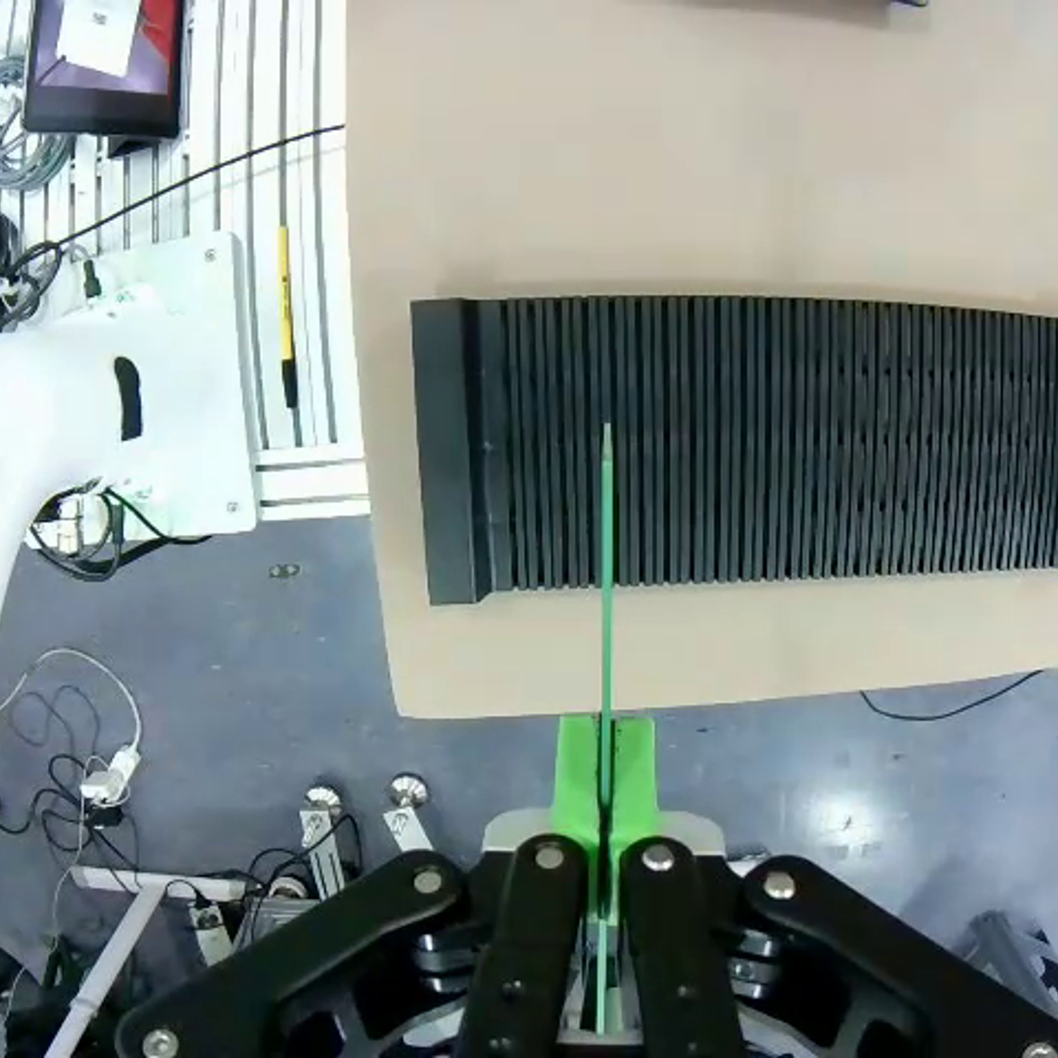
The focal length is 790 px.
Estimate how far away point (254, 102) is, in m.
0.536
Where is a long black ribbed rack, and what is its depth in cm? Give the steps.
Location: (803, 439)
Edges: (771, 299), (784, 578)
Span in the image = sqrt((784 - 771)**2 + (578 - 299)**2) = 279 px
Actual span ~ 17.7 cm
Distance from the camera = focal length * actual span / span in the image = 790 * 17.7 / 279 = 50.1 cm
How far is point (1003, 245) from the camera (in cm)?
46.9
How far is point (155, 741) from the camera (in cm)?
148.6
